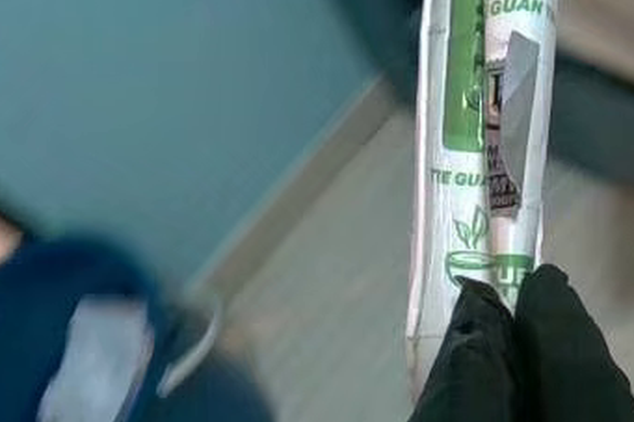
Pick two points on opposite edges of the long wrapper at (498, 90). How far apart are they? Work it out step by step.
Real size: about 2.4 cm
Opposite edges: (417, 86), (550, 93)
Size in the image = sqrt((550 - 417)^2 + (93 - 86)^2) = 133 px
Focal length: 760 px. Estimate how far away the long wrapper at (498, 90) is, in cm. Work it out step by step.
Distance = focal length * real size / size in the image = 760 * 2.4 / 133 = 13.7 cm
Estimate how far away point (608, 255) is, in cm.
85.9
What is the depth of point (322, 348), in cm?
94.2
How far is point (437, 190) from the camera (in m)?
0.12
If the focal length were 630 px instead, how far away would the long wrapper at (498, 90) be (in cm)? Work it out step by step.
Distance = focal length * real size / size in the image = 630 * 2.4 / 133 = 11.4 cm
